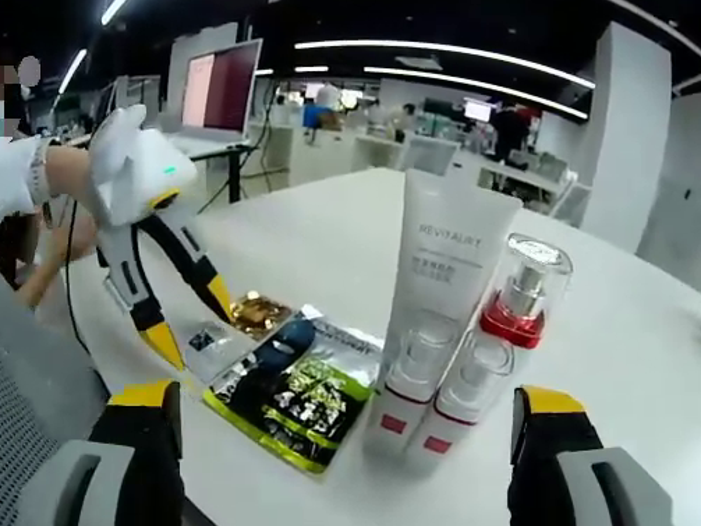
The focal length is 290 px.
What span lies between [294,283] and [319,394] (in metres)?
0.17

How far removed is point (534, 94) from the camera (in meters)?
3.65

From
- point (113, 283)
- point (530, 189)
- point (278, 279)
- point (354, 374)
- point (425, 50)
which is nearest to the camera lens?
point (113, 283)

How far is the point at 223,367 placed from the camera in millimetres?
241

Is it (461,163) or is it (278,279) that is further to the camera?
(461,163)

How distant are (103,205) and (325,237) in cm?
38.6

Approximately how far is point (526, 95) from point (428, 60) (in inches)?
70.00

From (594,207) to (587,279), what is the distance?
2343 mm

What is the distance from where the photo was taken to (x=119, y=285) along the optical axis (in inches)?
6.89

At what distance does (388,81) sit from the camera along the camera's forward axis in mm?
4475

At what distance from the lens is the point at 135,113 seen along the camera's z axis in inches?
5.42

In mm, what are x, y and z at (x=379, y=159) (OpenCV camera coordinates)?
(288, -997, 2726)

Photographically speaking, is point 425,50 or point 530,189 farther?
point 425,50

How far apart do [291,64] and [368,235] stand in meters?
5.16

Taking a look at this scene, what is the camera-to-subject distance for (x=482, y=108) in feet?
12.95

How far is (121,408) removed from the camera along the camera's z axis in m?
0.07

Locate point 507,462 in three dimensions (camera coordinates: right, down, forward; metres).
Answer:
(0.130, 0.165, 0.176)

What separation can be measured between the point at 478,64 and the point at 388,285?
521.0 cm

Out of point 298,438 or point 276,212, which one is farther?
point 276,212

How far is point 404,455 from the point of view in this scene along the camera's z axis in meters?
0.17

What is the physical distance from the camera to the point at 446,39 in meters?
3.46

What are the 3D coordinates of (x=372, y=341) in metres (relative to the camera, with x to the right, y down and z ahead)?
(0.023, 0.081, 0.299)

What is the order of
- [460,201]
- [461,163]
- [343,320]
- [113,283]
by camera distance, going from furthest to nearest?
[461,163] → [343,320] → [113,283] → [460,201]
